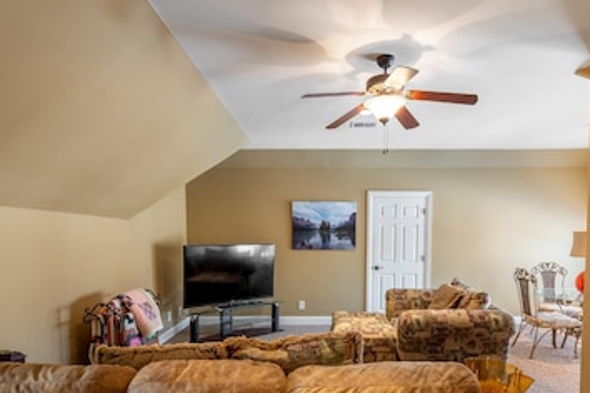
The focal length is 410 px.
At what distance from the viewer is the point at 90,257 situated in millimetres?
4074

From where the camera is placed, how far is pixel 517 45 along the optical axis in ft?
9.30

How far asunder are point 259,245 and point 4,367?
4.35 metres

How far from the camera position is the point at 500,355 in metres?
2.77

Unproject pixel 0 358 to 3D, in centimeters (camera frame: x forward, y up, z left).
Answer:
(247, -101, 179)

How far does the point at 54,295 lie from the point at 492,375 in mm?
3380

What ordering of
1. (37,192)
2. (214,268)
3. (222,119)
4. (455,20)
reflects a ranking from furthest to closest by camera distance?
1. (214,268)
2. (222,119)
3. (37,192)
4. (455,20)

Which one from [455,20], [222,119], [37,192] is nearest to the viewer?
[455,20]

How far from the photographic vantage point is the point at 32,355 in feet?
10.2

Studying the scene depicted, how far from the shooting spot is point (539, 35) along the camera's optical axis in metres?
2.69

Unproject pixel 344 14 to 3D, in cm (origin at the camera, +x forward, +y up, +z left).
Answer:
(252, 101, -30)

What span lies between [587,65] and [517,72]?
484mm

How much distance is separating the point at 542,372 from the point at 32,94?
482cm

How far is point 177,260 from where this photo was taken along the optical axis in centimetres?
617

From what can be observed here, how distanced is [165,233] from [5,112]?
3726 millimetres

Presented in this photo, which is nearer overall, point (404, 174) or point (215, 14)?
point (215, 14)

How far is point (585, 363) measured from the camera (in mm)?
2718

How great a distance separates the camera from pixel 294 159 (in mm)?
6404

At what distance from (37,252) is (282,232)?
3.60 metres

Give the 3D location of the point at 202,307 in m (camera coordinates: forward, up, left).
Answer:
(5.30, -1.50, 1.21)

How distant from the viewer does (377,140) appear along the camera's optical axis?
224 inches

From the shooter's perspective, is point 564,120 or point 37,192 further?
point 564,120
